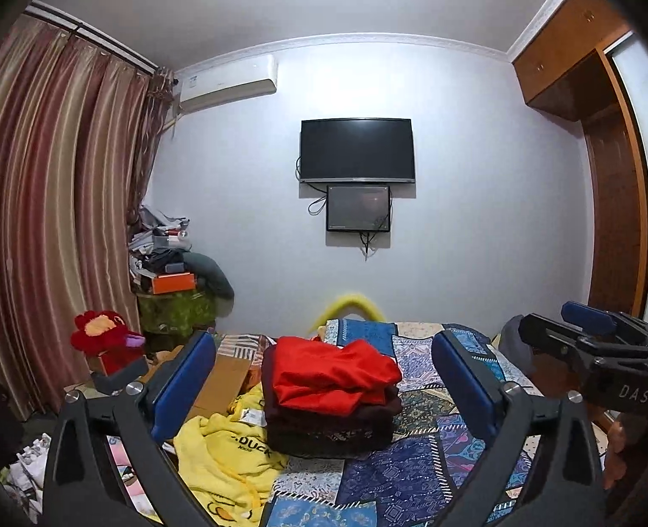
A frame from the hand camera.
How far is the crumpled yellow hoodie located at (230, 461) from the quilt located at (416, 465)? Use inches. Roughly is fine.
Roughly 14 in.
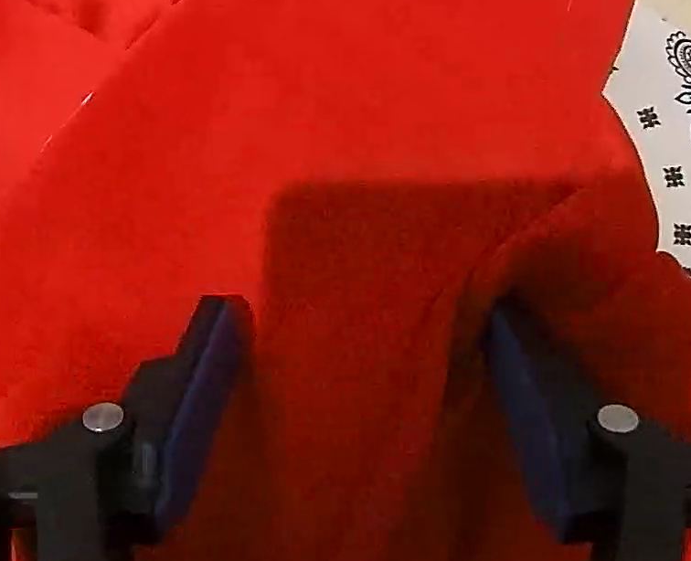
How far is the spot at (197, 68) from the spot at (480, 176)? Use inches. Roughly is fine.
Roughly 3 in.
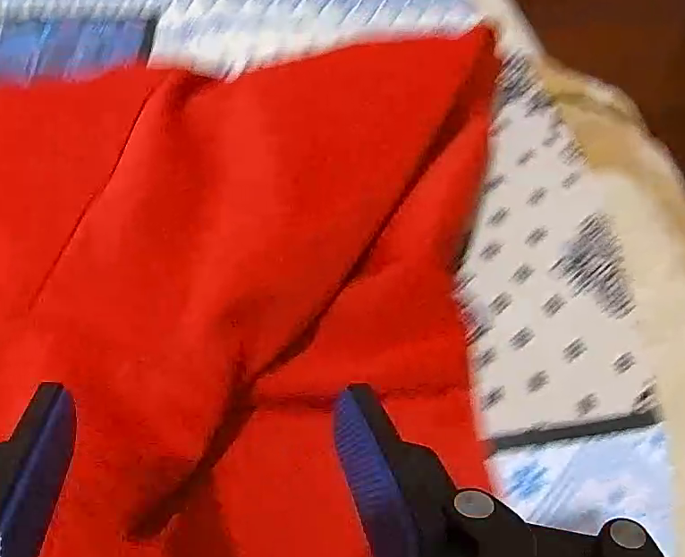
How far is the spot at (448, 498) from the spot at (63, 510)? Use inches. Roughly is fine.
Roughly 5 in.
